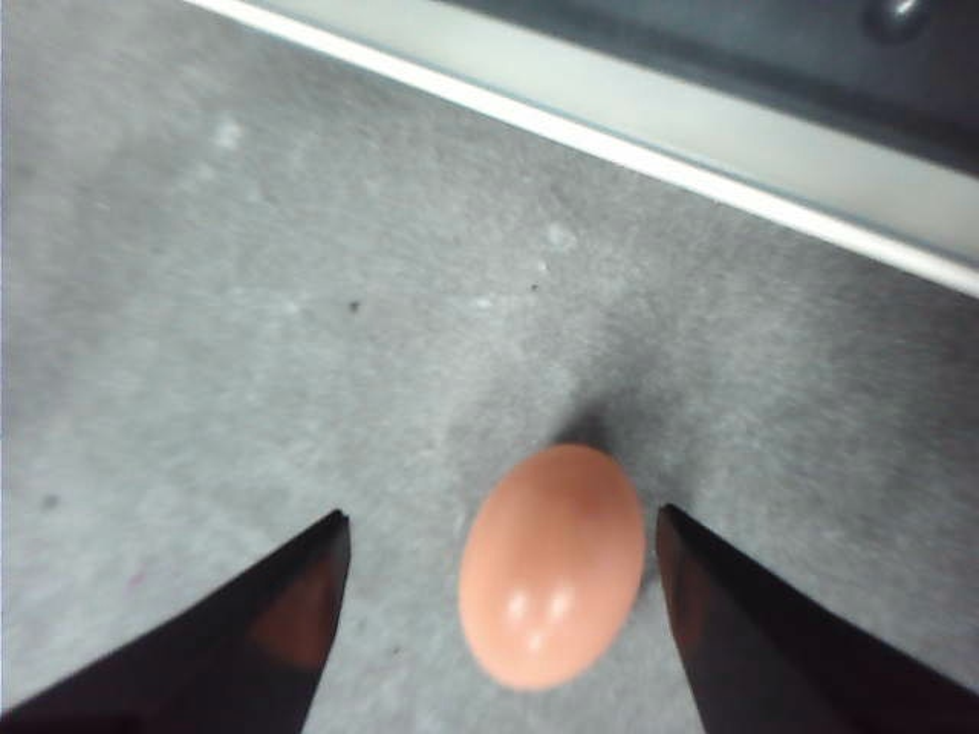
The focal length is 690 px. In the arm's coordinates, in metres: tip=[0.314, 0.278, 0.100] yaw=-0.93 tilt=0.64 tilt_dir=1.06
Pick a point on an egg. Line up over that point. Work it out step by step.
Egg: at (551, 563)
Going straight down, the gripper lands at: (549, 527)
Error right in the picture ≈ 0.000 m
Error up in the picture ≈ -0.008 m
Picture right, in the arm's axes = (cos(yaw), sin(yaw)) = (cos(-0.93), sin(-0.93)) = (0.598, -0.802)
Picture up, in the arm's axes = (-sin(yaw), cos(yaw)) = (0.802, 0.598)
Move = error right · picture right + error up · picture up = 0.000 · (0.598, -0.802) + (-0.008) · (0.802, 0.598) = (-0.006, -0.005) m
Goal = tip + move = (0.314, 0.278) + (-0.006, -0.005) = (0.308, 0.273) m
Distance to move = √((-0.006)² + (-0.005)²) = 0.008 m
Already lined up (within 0.02 m)? 0.008 < 0.02, so yes
